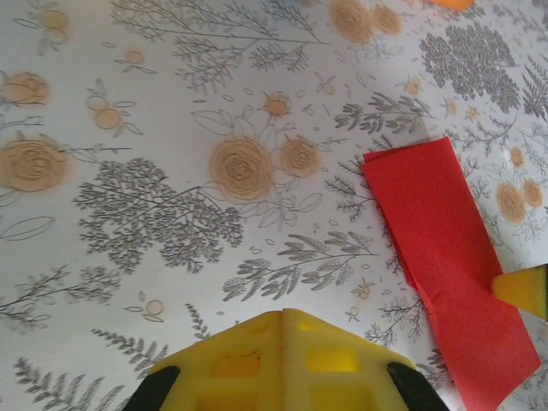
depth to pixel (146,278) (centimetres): 17
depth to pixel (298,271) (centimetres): 20
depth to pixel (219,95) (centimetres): 21
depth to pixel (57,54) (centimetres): 18
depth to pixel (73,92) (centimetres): 17
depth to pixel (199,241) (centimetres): 18
